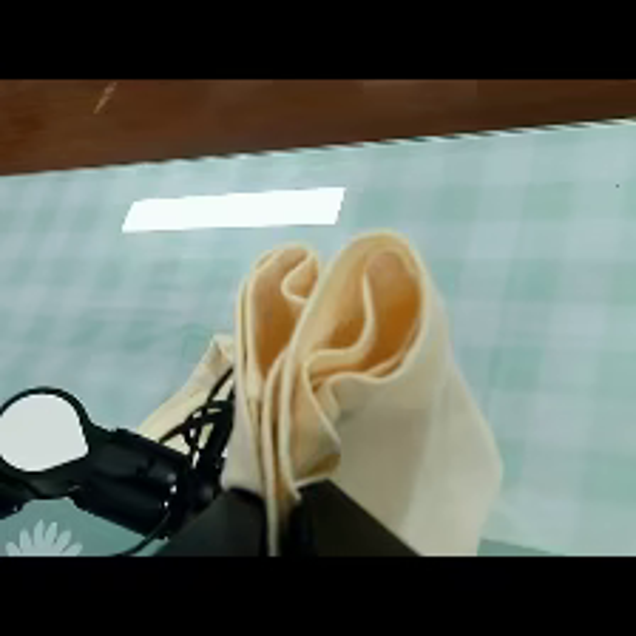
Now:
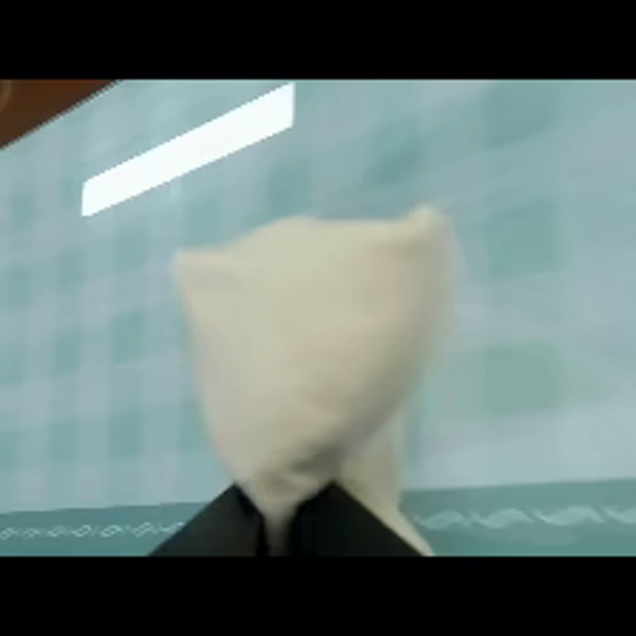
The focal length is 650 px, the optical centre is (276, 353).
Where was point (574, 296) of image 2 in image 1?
out of view
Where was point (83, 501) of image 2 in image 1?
hidden
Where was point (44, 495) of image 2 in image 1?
hidden
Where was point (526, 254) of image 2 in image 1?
out of view
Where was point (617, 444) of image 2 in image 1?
out of view
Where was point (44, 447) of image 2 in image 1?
[151, 403]
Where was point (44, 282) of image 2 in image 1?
[195, 268]
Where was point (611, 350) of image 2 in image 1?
out of view
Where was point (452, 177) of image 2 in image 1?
[599, 307]
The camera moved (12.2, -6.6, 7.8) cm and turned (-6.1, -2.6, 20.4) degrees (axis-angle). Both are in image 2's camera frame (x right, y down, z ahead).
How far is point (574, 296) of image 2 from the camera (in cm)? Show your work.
In image 1: out of view, so can't triangulate
Estimated depth: about 34.6 cm
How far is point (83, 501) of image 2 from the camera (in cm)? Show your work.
In image 1: hidden, so can't triangulate
Estimated depth: about 53.7 cm
